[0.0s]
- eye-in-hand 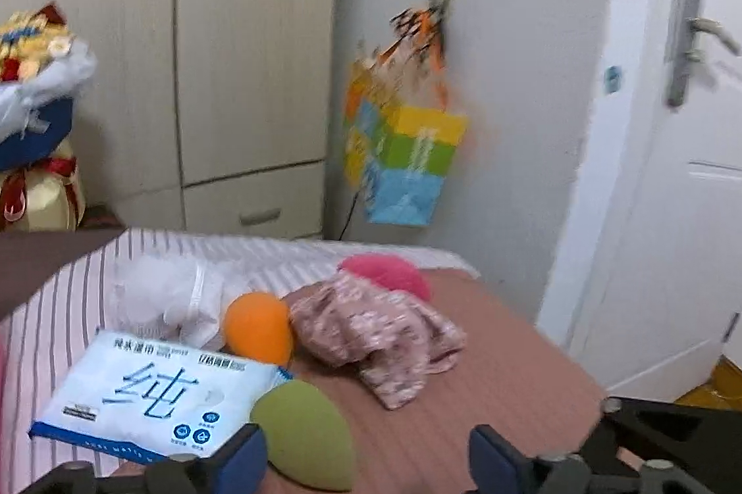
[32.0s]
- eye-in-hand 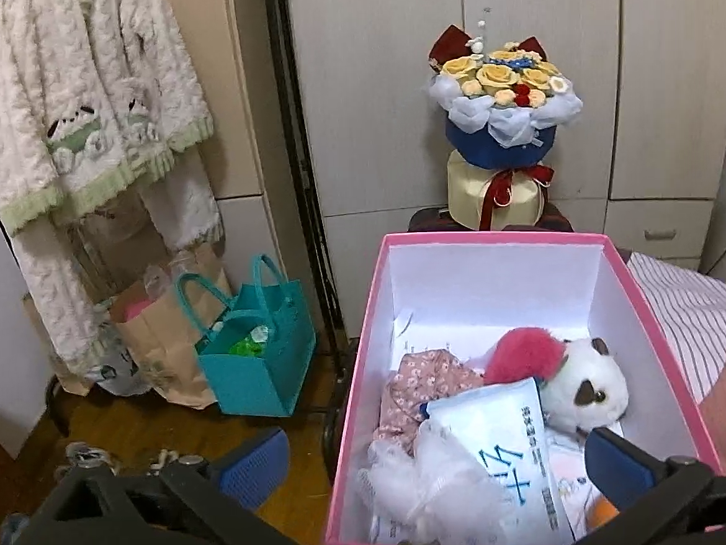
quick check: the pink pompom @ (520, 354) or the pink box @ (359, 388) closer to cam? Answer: the pink box
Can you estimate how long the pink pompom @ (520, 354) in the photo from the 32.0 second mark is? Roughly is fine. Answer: About 6 centimeters.
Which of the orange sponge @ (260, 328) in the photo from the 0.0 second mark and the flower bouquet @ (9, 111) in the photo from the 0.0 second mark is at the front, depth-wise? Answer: The nearer one is the orange sponge.
